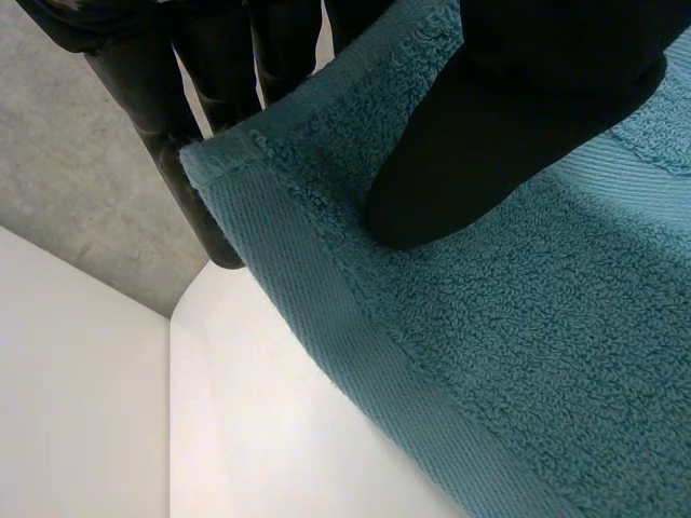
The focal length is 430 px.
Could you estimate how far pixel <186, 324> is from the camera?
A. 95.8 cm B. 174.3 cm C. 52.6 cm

C

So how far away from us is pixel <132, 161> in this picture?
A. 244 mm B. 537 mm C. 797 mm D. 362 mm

B

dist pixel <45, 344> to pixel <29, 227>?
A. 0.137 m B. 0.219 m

B

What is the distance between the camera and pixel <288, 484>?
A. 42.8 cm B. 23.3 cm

B

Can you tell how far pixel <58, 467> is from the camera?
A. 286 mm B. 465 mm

A

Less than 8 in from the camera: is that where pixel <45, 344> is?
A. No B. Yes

A

